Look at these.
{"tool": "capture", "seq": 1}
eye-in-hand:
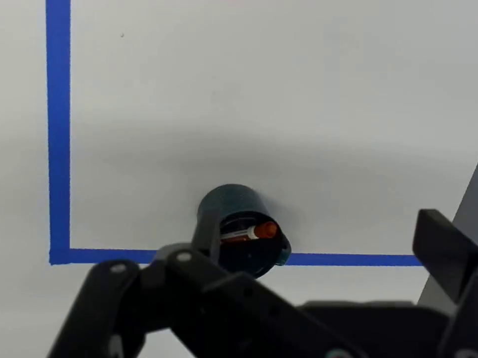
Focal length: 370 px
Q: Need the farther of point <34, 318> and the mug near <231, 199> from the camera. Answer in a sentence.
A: Of the two, point <34, 318> and the mug near <231, 199>, the farther is point <34, 318>.
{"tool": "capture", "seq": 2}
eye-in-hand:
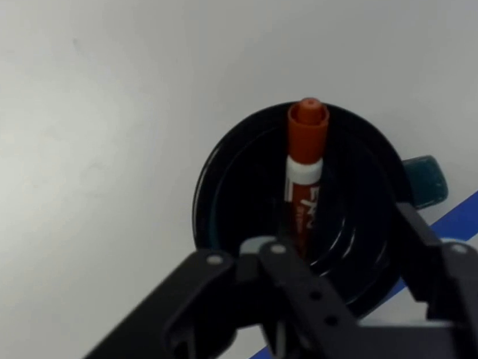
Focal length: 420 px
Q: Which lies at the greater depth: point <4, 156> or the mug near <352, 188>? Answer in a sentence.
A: Seen from the camera, of point <4, 156> and the mug near <352, 188> the further one is point <4, 156>.
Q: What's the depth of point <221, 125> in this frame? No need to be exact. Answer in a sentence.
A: The camera is separated from point <221, 125> by 28 cm.
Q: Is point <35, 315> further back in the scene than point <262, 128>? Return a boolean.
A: True
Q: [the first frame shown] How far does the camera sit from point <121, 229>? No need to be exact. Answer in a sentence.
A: Point <121, 229> appears at a camera distance of 50 cm.
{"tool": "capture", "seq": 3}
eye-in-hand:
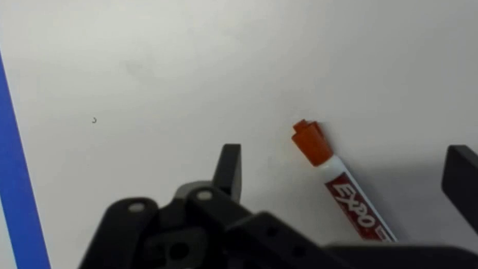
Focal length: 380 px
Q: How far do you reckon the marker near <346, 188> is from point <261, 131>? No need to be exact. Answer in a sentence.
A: The straight-line distance between the marker near <346, 188> and point <261, 131> is 6 cm.
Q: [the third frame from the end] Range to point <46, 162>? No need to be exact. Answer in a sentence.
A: The estimated depth of point <46, 162> from the camera is 45 cm.
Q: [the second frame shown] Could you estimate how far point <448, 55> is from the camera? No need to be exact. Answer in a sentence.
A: Point <448, 55> is at a depth of 29 cm.
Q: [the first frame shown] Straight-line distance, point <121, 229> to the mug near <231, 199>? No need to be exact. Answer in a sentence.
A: The vector from point <121, 229> to the mug near <231, 199> has a length of 16 cm.
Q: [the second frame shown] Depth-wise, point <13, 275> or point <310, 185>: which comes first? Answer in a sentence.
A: Comparing how far point <13, 275> and point <310, 185> are from the camera, the nearer is point <310, 185>.
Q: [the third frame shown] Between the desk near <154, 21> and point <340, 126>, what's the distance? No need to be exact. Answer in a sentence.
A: Measured point to point, the desk near <154, 21> and point <340, 126> are 13 cm apart.
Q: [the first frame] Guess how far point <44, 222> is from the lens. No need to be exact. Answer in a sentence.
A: The estimated depth of point <44, 222> from the camera is 48 cm.
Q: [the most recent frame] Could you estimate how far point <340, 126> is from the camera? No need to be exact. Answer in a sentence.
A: Point <340, 126> lies at roughly 23 cm from the camera.
